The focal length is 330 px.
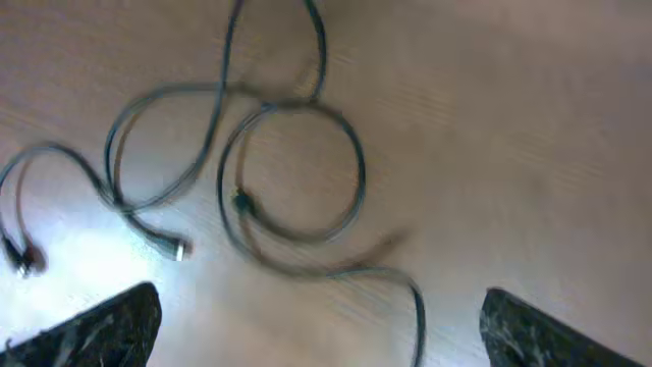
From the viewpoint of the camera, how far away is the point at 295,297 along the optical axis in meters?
0.306

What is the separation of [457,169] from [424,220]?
5.1 centimetres

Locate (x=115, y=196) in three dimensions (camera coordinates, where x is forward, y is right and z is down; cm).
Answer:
(36.0, -22.7, 1.5)

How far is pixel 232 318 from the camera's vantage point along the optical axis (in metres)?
0.322

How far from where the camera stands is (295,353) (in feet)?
1.003

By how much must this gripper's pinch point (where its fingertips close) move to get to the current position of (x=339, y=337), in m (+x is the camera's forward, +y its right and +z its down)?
(0.201, 0.015, 0.104)

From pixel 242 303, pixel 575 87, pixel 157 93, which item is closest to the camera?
pixel 575 87

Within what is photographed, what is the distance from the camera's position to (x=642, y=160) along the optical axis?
0.794 feet

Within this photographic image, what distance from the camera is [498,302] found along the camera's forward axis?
0.086 metres

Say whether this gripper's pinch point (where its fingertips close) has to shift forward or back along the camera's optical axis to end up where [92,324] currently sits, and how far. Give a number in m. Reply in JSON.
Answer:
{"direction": "back", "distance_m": 0.027}

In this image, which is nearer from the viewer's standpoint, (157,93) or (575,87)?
(575,87)

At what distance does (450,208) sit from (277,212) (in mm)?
154

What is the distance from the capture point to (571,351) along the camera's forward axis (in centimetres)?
6.2

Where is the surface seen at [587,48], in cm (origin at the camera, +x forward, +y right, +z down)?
(25.2, 20.3, -10.3)

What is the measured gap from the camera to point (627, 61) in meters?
0.246

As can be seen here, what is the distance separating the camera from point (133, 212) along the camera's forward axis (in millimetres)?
353

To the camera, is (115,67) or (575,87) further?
(115,67)

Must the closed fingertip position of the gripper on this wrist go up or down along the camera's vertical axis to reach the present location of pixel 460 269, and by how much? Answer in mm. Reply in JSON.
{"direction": "down", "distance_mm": 37}

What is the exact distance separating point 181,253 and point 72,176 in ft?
0.549

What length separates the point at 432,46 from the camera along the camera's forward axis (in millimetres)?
280

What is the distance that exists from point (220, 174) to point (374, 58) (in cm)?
18.2

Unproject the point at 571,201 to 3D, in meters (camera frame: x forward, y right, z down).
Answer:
(0.253, 0.191, 0.014)

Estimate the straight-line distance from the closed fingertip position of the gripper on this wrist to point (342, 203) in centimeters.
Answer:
20.4

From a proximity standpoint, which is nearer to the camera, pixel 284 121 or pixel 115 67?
pixel 284 121

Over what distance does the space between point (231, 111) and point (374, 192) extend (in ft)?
0.526

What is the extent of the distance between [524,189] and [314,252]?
18.2 centimetres

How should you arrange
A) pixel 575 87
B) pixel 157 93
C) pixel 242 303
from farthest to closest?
pixel 157 93 > pixel 242 303 > pixel 575 87
